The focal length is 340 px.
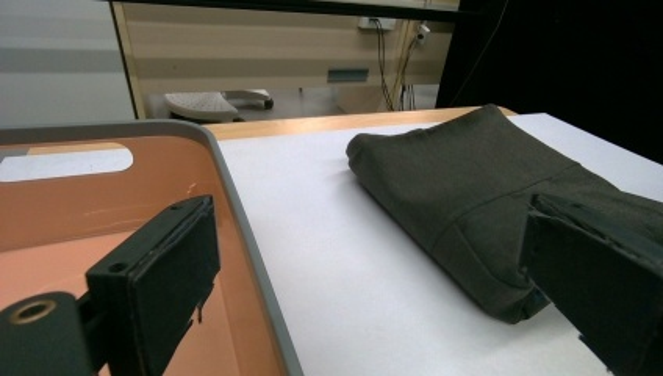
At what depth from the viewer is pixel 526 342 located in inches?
8.77

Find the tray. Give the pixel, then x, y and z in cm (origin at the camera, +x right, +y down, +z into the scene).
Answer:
[250, 235], at (-3.6, 2.1, 15.2)

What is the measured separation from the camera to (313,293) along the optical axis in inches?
9.40

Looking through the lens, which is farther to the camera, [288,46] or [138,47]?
[288,46]

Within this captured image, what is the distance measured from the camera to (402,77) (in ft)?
5.58

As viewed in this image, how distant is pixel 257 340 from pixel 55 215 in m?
0.20

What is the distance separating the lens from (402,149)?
327 mm

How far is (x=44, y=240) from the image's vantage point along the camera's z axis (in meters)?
0.25

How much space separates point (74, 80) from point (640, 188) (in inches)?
58.42

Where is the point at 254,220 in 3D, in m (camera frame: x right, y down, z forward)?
(-0.068, 0.028, 0.298)

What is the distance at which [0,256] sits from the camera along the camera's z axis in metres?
0.23

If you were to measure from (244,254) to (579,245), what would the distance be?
0.12 meters

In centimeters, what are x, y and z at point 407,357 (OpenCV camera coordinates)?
(4.6, 10.3, 20.5)

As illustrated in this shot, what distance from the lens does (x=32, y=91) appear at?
1.10 metres

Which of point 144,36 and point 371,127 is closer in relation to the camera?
point 371,127

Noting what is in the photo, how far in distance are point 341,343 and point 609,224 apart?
0.17 metres

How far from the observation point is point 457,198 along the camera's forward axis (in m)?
0.27

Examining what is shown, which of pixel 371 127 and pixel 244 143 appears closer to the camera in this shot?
pixel 244 143
